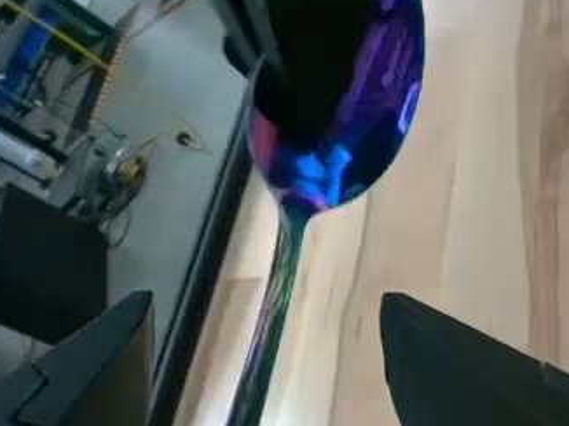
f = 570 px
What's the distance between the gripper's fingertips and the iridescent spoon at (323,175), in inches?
1.9 inches
